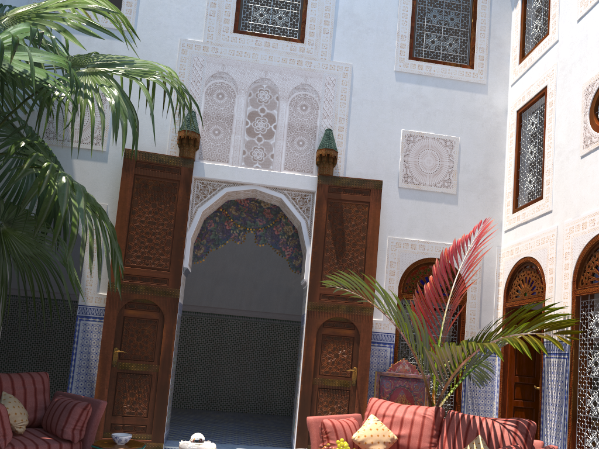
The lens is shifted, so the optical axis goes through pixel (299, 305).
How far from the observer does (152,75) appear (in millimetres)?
3166

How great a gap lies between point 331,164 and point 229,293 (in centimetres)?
312

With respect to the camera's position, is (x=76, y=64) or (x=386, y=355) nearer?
(x=76, y=64)

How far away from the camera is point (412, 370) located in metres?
4.44

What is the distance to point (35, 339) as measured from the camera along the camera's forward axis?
268 inches

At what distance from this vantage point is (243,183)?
14.8ft

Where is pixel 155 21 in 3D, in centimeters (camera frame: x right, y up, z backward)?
(-127, 252, -455)

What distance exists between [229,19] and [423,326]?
3.30 meters

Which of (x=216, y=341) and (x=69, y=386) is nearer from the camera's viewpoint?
(x=69, y=386)

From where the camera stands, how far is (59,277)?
4.21 metres

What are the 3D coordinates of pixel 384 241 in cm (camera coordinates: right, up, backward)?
(76, 57, -462)

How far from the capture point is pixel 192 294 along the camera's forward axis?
711 centimetres

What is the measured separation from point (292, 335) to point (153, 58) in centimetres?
393

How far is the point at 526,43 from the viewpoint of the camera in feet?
15.7

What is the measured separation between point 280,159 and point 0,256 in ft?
8.05

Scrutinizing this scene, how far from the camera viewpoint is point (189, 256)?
173 inches

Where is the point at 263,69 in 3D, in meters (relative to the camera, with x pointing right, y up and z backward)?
(-0.32, 2.12, -4.62)

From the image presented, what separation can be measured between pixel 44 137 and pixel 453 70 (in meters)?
3.73

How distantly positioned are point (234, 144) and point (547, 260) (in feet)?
9.11

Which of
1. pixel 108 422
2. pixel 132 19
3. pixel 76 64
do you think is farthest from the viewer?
pixel 132 19

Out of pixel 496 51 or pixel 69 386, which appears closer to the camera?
pixel 69 386

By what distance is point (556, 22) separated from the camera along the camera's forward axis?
4191mm

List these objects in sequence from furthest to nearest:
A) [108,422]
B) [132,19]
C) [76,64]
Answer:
[132,19] > [108,422] > [76,64]
